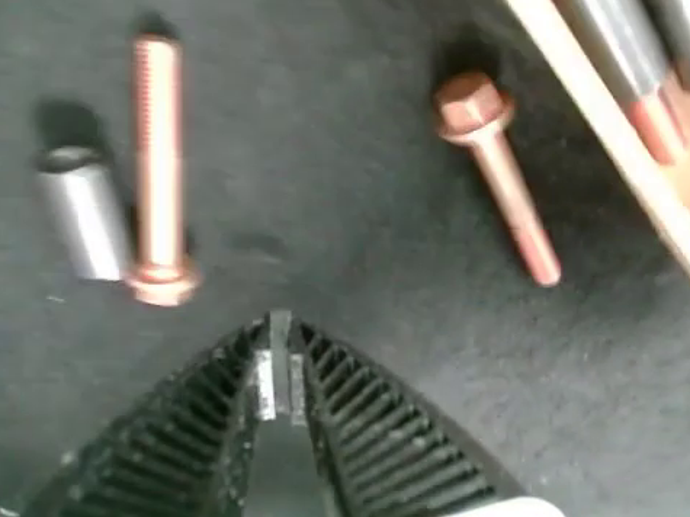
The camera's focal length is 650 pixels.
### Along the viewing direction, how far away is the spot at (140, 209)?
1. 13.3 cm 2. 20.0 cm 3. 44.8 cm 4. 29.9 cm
2

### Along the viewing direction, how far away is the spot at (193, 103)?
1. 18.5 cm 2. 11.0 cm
1

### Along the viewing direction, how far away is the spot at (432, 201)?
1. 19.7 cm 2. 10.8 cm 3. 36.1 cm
1

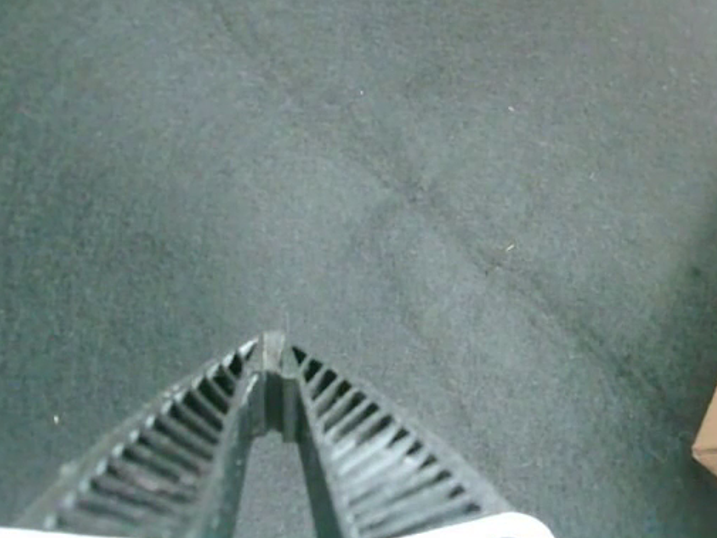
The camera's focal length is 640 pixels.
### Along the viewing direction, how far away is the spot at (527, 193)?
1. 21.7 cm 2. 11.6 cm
1

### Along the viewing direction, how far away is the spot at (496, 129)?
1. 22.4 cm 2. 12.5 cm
1

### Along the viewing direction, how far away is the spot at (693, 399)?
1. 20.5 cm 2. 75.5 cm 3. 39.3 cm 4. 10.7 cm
1

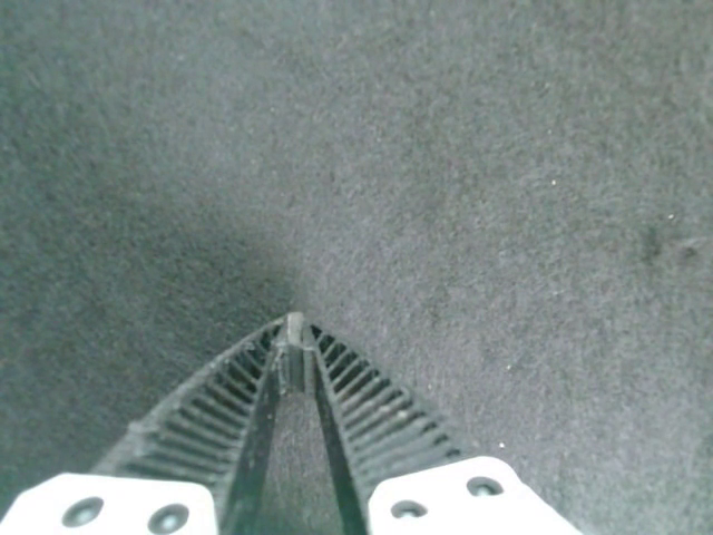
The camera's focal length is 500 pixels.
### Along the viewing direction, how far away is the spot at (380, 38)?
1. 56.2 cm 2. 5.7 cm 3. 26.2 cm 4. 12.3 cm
4

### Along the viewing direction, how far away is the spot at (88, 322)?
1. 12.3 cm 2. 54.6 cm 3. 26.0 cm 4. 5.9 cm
1

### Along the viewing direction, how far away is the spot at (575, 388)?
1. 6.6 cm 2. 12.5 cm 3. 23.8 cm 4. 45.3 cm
2

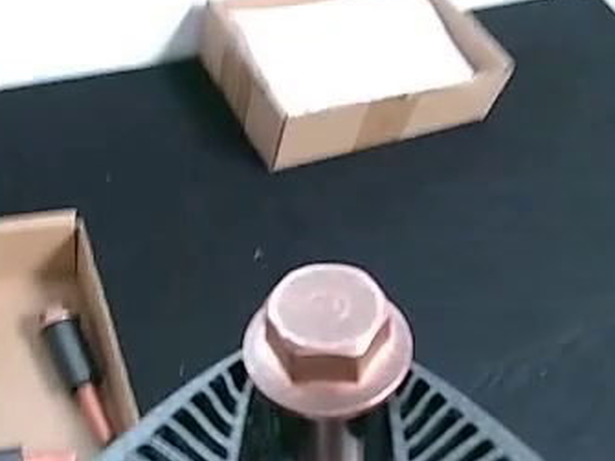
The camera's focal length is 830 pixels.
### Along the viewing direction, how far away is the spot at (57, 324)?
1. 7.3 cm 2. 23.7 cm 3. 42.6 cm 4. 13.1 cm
3

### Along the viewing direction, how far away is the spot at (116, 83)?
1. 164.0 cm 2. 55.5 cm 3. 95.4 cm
2

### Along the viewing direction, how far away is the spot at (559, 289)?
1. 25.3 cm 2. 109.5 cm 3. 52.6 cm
3

